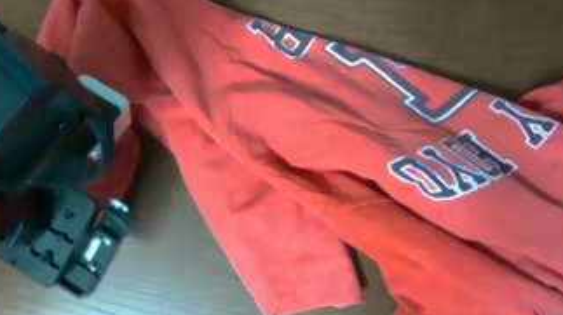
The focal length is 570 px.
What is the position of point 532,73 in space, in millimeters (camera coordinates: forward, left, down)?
(470, -197, -66)

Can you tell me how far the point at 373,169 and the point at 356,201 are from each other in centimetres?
2.5

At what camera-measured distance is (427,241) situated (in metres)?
0.398

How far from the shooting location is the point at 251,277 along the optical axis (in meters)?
0.430

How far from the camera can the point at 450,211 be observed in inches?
15.65

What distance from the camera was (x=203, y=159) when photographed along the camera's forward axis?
1.412ft

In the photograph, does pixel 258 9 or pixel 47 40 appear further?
pixel 258 9

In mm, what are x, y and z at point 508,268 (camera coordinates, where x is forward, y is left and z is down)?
(400, -152, 76)

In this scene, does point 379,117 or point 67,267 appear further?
point 379,117

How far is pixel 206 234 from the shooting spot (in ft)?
1.483

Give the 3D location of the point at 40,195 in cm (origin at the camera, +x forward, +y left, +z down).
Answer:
(31.5, 14.0, 2.2)

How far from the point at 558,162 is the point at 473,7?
5.57 inches

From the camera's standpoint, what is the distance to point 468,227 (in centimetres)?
39.9

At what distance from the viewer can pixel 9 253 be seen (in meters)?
0.317

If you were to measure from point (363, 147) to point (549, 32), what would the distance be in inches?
7.61

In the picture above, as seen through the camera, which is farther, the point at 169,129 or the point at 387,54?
the point at 387,54

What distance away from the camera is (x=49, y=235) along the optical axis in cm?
33.6

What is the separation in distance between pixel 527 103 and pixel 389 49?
0.366 feet

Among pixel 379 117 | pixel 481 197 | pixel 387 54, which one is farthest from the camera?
pixel 387 54

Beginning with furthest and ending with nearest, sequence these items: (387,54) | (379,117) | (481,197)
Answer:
(387,54)
(379,117)
(481,197)

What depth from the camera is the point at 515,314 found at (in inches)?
15.74

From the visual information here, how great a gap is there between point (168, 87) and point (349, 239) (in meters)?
0.179

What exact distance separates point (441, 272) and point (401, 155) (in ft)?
0.276
